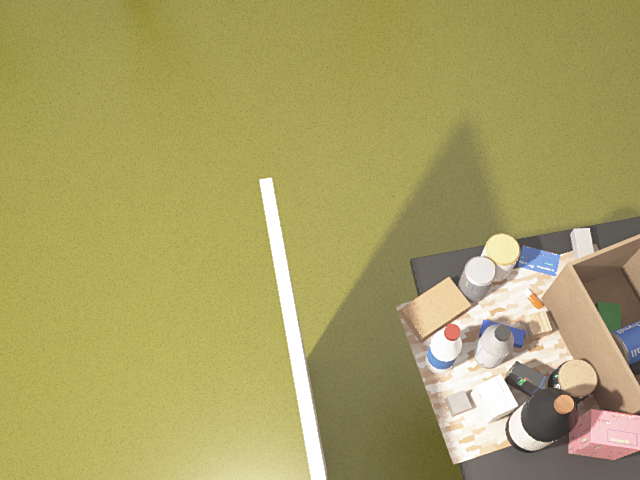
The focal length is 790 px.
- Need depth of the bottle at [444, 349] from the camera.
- 1.54 m.
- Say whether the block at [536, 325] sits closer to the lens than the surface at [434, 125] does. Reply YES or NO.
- YES.
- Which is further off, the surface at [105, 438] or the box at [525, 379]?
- The surface at [105, 438].
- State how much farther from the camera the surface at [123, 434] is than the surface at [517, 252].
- 0.85 m.
